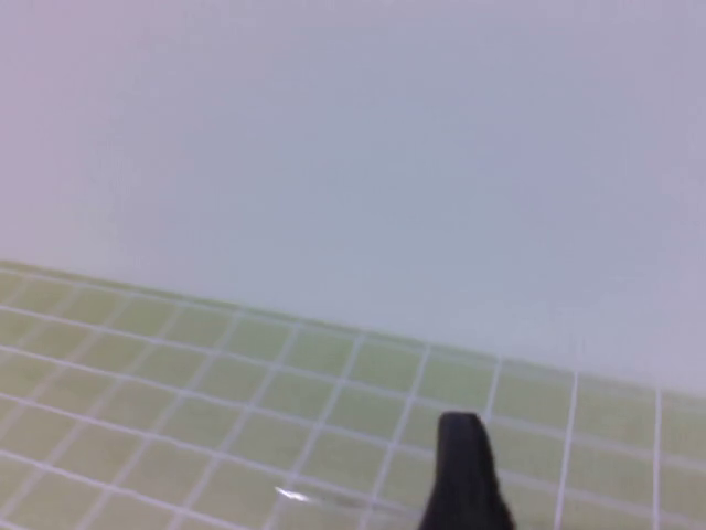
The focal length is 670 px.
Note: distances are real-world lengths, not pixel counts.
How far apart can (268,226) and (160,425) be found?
141 millimetres

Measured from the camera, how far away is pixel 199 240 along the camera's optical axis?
18.49 inches

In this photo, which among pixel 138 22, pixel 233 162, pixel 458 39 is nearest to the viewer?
pixel 458 39

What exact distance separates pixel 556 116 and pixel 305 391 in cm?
21.7

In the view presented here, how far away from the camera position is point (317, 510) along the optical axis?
0.351m

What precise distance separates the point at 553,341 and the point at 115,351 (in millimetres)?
286

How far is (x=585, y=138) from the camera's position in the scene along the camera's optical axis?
34.0 cm

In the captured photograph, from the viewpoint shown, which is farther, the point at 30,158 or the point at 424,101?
the point at 30,158

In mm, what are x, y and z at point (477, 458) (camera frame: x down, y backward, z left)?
(25, -95, -18)

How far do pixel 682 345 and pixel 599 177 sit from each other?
117 mm

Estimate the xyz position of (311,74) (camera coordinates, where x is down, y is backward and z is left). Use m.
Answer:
(-0.110, -0.360, 0.021)

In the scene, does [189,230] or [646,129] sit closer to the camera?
[646,129]

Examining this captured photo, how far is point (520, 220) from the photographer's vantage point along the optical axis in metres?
0.379

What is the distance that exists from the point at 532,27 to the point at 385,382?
0.222 m

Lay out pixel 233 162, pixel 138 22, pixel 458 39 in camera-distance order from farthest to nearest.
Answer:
pixel 233 162
pixel 138 22
pixel 458 39

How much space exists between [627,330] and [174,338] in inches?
11.44

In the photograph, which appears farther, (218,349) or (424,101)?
(218,349)

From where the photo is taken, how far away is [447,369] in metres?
0.431

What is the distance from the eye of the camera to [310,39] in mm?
346

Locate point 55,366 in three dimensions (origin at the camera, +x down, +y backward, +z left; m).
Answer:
(0.056, -0.440, 0.192)

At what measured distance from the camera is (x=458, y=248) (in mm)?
404

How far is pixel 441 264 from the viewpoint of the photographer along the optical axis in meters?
0.416

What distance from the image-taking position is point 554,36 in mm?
313
